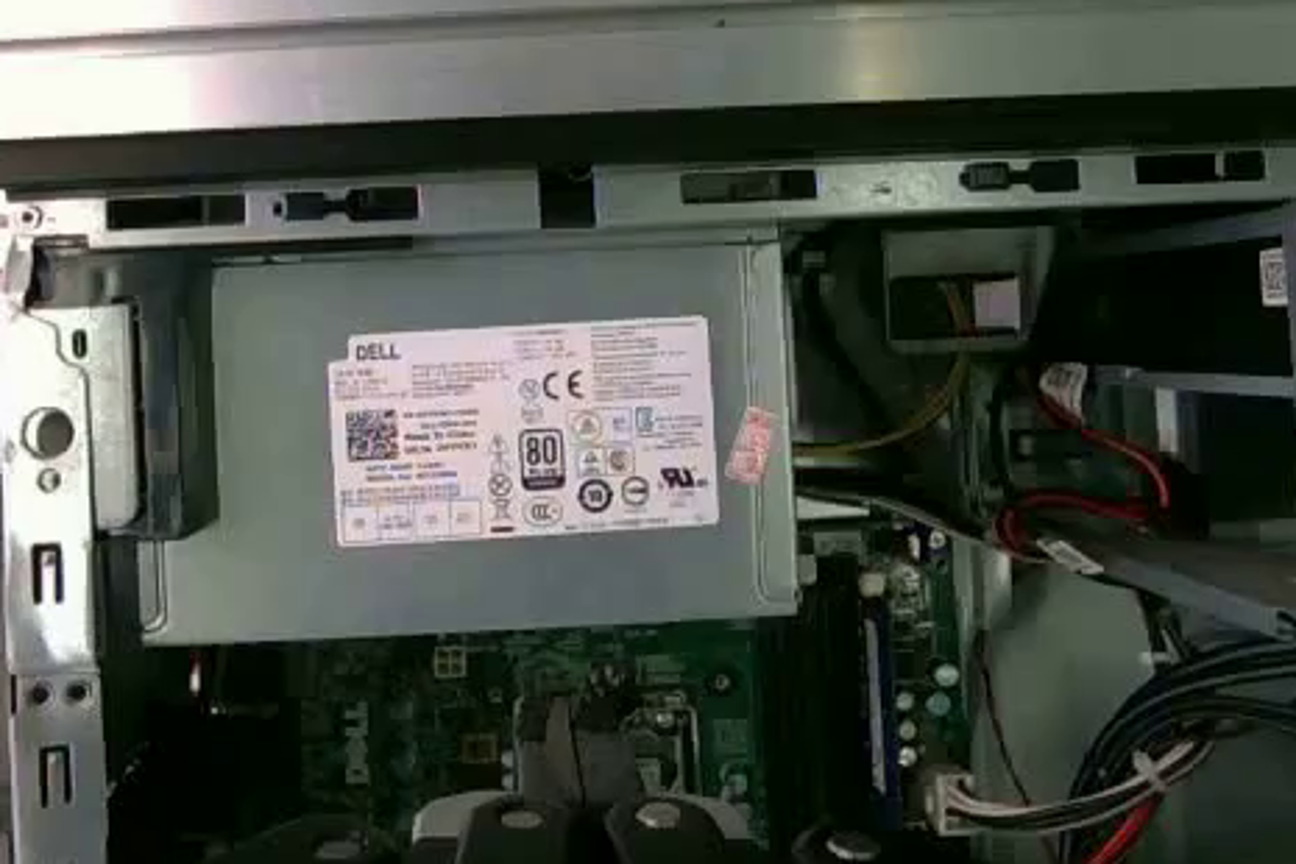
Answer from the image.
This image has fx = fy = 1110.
What would the white printed label at (547, 427) measure tip to tip? Tell me briefly. I'd put the white printed label at (547, 427) at 7.6 cm.
From this photo, how wide is the white printed label at (547, 427)? Tell me briefly. Something like 4.3 cm.
Report the depth value at the grey metal box. Tell me briefly. It's 22.1 cm away.
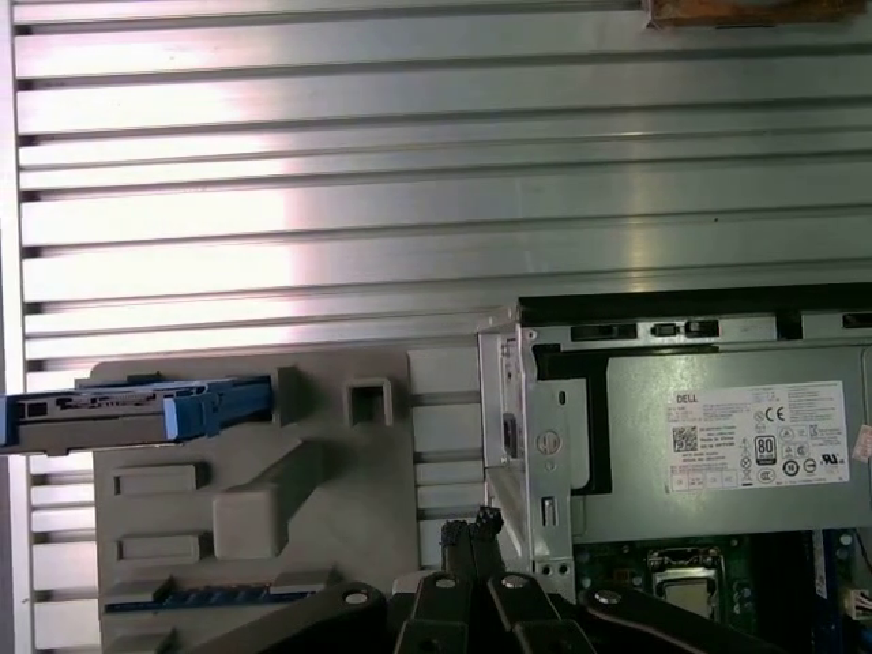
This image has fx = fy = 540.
Report the depth value at the white printed label at (755, 436). Tell me briefly. It's 22.2 cm away.
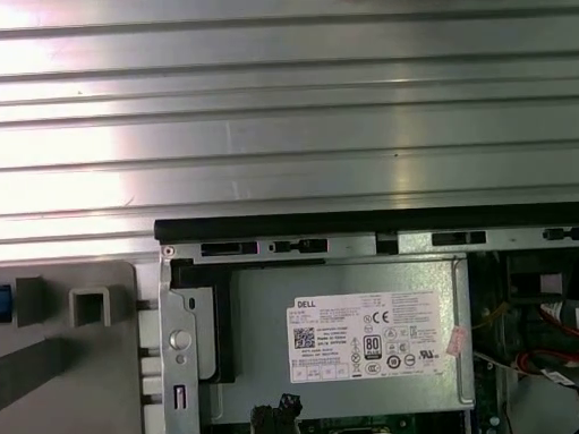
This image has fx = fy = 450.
Report the depth value at the white printed label at (355, 335). Tell me briefly. It's 22.3 cm away.
